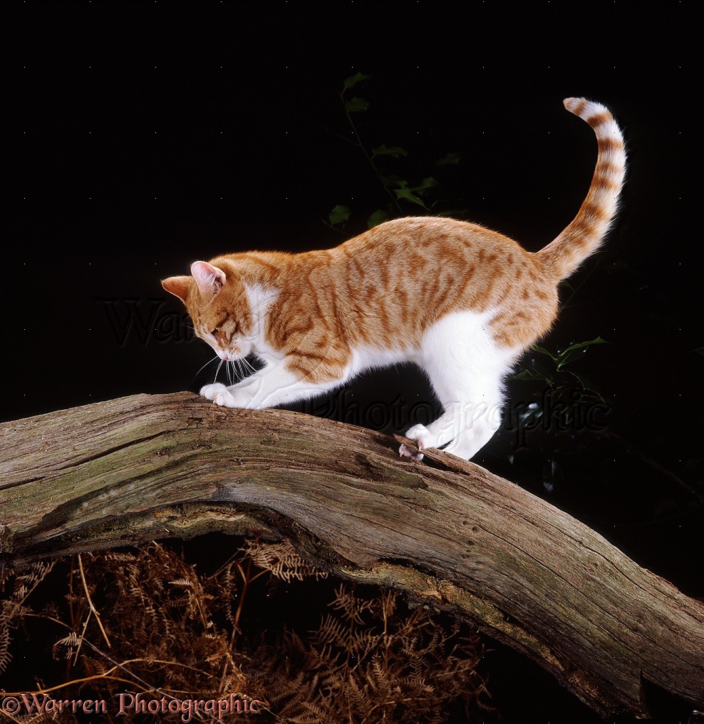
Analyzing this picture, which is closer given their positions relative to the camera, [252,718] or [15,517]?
[15,517]

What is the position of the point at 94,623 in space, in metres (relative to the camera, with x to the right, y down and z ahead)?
(-0.94, 0.96, 2.54)

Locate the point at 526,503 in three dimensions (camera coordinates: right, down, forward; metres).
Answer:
(0.55, 0.45, 2.19)

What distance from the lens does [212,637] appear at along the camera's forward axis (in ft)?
7.72

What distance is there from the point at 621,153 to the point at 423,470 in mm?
1208

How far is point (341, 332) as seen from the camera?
2.28m

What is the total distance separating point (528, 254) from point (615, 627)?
1201 millimetres

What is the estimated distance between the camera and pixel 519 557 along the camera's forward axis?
211cm

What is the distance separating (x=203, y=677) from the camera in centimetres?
242

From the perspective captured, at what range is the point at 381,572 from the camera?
83.4 inches

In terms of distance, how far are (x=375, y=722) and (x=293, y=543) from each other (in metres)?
0.79

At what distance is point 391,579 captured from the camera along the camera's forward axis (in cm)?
213

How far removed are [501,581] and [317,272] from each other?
1137mm

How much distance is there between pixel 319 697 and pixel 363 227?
5.72ft

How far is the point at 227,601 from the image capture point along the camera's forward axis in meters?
2.58

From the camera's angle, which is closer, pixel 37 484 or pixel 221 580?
pixel 37 484

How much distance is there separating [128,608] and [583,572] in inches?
61.6

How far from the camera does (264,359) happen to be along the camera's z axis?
7.93 ft

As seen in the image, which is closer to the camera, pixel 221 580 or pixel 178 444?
pixel 178 444

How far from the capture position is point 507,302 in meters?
2.18

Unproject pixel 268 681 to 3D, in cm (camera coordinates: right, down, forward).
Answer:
(-30, 113, 246)
